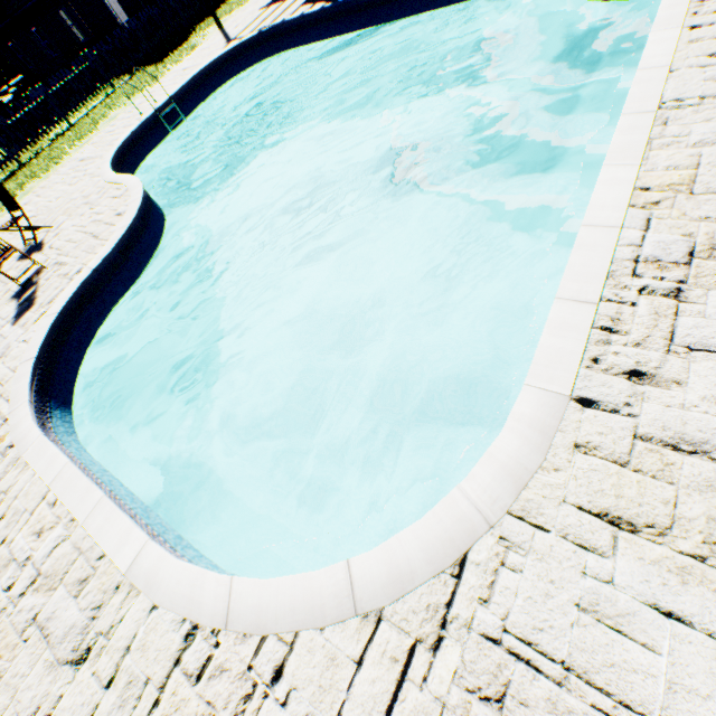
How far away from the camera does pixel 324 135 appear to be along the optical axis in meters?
11.7

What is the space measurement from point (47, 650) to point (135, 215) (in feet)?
22.5

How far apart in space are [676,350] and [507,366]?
119 inches

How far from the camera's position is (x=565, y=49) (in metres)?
6.96

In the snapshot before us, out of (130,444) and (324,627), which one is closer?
(324,627)

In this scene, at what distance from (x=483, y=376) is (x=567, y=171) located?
445cm

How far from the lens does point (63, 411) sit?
5.37 metres

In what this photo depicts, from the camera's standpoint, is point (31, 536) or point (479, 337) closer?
point (31, 536)

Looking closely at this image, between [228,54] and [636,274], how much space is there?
14493mm

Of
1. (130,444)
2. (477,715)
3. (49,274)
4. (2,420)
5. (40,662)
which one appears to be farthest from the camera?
(49,274)

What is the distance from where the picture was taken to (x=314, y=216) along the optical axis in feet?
31.0

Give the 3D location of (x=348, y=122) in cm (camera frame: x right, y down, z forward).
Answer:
(-31, -767, 1166)

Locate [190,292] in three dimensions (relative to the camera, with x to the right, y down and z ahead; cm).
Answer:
(-383, -150, 820)

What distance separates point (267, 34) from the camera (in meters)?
11.5

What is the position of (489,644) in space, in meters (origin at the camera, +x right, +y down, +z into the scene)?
(0.73, 1.59, 1.98)

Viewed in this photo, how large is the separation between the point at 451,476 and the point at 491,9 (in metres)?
10.8

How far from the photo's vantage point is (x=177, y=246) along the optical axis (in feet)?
26.5

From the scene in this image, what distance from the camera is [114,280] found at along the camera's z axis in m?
6.71

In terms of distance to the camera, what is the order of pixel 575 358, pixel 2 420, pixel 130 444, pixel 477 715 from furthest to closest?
1. pixel 130 444
2. pixel 2 420
3. pixel 575 358
4. pixel 477 715

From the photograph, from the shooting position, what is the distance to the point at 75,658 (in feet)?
9.07

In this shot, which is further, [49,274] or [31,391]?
[49,274]

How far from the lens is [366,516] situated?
16.5 ft

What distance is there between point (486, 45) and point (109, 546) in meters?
12.7
